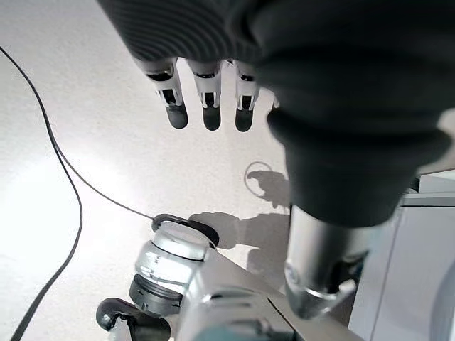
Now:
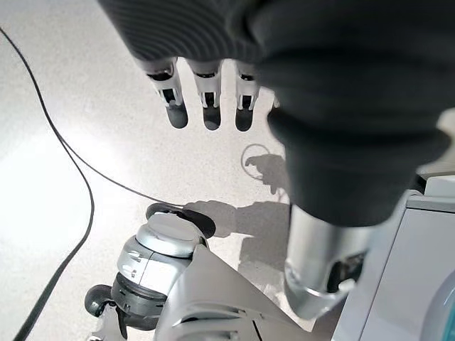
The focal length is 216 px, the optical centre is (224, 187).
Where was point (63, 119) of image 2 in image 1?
[70, 140]
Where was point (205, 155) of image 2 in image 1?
[206, 167]
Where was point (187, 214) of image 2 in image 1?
[192, 224]
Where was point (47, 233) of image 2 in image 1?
[56, 251]
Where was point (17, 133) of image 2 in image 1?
[26, 155]
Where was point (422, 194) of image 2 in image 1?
[417, 192]
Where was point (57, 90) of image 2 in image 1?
[64, 113]
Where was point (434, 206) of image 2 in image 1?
[431, 203]
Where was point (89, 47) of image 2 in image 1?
[93, 73]
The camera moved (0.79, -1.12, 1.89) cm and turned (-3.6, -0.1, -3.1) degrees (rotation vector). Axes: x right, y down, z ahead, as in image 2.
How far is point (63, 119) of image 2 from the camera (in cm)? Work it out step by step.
In image 1: (70, 140)
Lens distortion: small
Corrected for the turn = (70, 140) rotated by (3.6, 0.1, 3.1) degrees = (71, 117)
Disparity in x = 71 − 63 = 8 px, too small to triangulate
Estimated depth ≈ 56.0 cm
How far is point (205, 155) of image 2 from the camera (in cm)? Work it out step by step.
In image 1: (206, 167)
Lens distortion: small
Corrected for the turn = (206, 167) rotated by (3.6, 0.1, 3.1) degrees = (208, 152)
Disparity in x = 208 − 205 = 3 px, too small to triangulate
Estimated depth ≈ 66.5 cm
